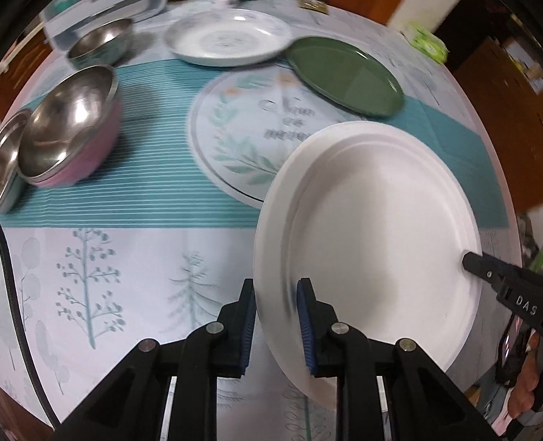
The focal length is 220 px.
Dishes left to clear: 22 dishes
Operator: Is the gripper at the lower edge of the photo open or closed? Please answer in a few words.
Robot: It is open.
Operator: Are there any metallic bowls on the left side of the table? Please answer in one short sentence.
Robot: Yes, there are metallic bowls on the left side of the table.
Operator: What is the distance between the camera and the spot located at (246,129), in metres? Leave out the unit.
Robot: 0.205
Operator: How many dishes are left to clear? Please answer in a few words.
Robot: 22 dishes
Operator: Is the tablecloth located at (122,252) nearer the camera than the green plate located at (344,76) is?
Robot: Yes.
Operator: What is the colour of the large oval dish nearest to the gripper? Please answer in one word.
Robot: White
